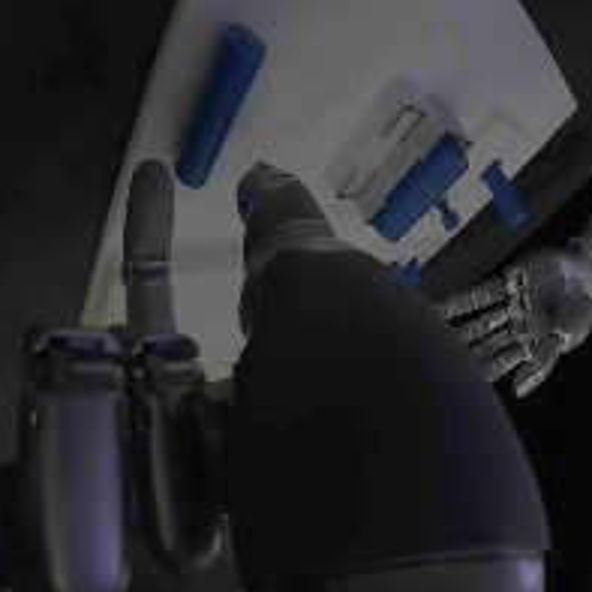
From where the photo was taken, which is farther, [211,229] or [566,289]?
[566,289]

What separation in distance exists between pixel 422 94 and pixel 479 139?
0.09 metres

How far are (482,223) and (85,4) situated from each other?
1.540 feet

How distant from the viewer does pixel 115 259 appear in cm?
17.2

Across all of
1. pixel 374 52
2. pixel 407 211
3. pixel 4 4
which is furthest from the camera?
pixel 407 211

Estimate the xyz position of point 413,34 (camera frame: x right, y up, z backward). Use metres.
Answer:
(0.052, 0.087, -0.157)

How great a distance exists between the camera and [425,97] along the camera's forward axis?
0.20 metres

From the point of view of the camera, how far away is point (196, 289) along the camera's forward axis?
0.23 metres

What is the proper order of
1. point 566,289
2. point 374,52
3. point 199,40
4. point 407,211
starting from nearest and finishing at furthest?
1. point 199,40
2. point 374,52
3. point 407,211
4. point 566,289

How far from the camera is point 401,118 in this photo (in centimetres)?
18.1

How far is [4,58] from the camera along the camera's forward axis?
0.09m

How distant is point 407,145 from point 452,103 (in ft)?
0.14

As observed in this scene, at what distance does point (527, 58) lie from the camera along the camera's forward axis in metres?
0.22

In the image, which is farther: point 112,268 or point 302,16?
point 112,268

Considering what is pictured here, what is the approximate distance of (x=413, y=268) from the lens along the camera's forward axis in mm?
387

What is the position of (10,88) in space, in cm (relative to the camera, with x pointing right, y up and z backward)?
(-8.2, 5.0, -9.3)

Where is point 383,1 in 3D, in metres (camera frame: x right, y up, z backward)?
(0.035, 0.086, -0.136)

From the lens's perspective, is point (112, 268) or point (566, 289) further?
point (566, 289)

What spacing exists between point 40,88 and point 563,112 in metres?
0.40

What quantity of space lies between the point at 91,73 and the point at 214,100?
0.04 meters

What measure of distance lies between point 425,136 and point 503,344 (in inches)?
11.88

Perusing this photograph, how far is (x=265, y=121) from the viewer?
6.15 inches

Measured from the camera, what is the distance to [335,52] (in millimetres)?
145
